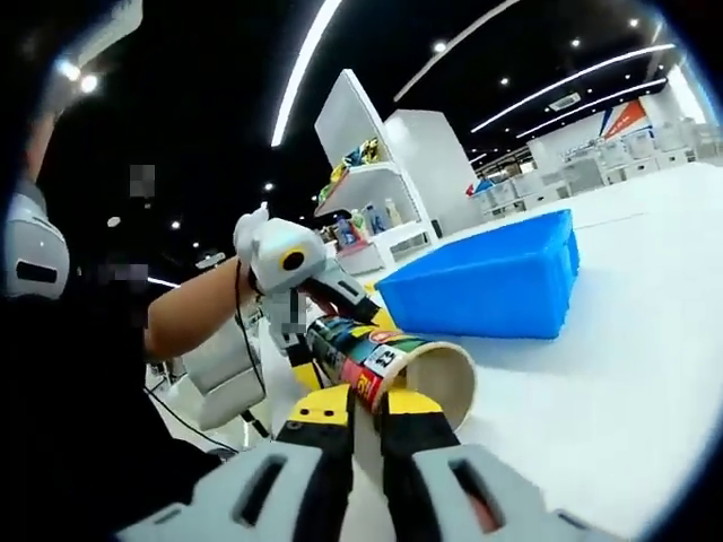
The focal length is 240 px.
Query: depth from camera for pixel (490, 252)
A) 32.6 cm
B) 18.0 cm
C) 59.3 cm
Result: A) 32.6 cm
Query: What's the spatial distance between pixel (523, 250) and pixel (347, 283)?
A) 24.0 cm
B) 10.8 cm
C) 16.1 cm
D) 35.8 cm
Result: A) 24.0 cm
Query: camera to pixel (347, 283) distance pls
A) 13.4 cm
B) 26.7 cm
Result: B) 26.7 cm
Query: Calculate the distance from pixel (550, 226) to pixel (490, 252).
A) 17.8 cm
B) 10.6 cm
Result: B) 10.6 cm
Query: Tell me the distance from the viewpoint to pixel (523, 250).
A) 28.1 cm
B) 14.4 cm
Result: A) 28.1 cm
Query: Estimate the true distance between pixel (399, 90) and pixel (525, 271).
A) 245.8 cm
B) 170.1 cm
C) 513.7 cm
D) 355.4 cm
Result: D) 355.4 cm
Query: Work out how far pixel (536, 258) is from the camera's viewpoint.
A) 28.4 cm
B) 13.3 cm
C) 2.9 cm
D) 6.2 cm
Result: B) 13.3 cm
